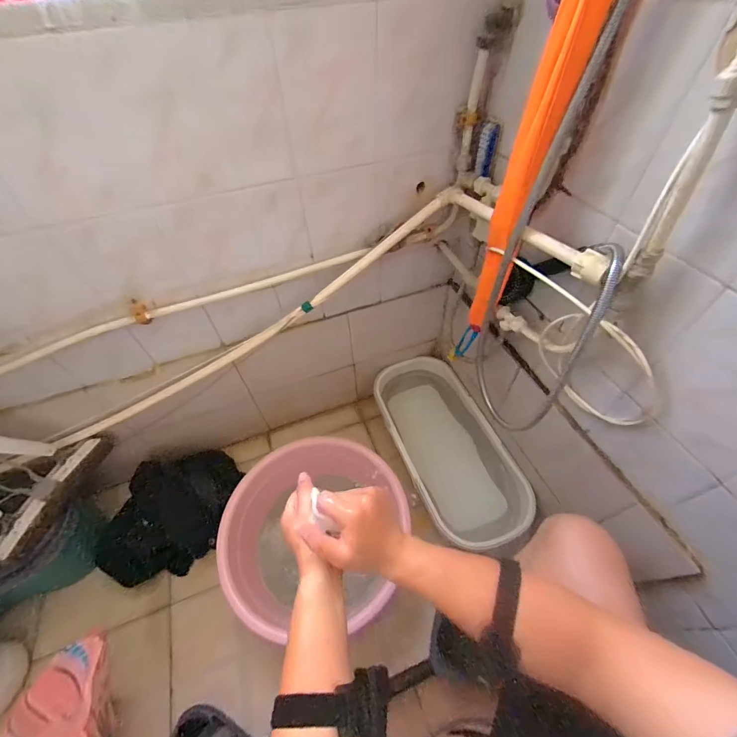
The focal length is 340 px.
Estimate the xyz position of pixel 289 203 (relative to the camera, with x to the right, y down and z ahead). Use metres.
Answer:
(-0.143, -0.297, 0.614)

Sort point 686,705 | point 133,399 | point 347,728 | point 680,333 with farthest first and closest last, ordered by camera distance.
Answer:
point 133,399 > point 680,333 > point 347,728 > point 686,705

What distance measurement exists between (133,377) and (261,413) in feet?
1.173

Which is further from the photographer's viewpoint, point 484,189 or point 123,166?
point 484,189

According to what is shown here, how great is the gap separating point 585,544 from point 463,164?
0.666 m

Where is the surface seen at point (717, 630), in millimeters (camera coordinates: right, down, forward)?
(511, 383, 499)

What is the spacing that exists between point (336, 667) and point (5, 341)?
757mm

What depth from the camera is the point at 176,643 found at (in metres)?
0.773

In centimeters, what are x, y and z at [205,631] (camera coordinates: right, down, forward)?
(-37.7, 60.9, 78.9)

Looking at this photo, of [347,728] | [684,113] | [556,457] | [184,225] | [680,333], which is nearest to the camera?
[347,728]

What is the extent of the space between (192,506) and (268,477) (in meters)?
0.261

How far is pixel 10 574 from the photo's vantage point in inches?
26.80

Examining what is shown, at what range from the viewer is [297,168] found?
578mm

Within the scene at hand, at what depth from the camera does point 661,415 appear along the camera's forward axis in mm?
472

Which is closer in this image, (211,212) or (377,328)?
(211,212)

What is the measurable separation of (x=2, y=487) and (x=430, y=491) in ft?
3.004

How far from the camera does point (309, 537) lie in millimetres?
367

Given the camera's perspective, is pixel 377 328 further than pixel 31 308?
Yes

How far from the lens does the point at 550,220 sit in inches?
21.82

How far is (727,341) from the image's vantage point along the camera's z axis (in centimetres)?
37.5

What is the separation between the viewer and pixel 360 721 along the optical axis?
0.315 m

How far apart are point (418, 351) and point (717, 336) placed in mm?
707

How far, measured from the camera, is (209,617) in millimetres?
802
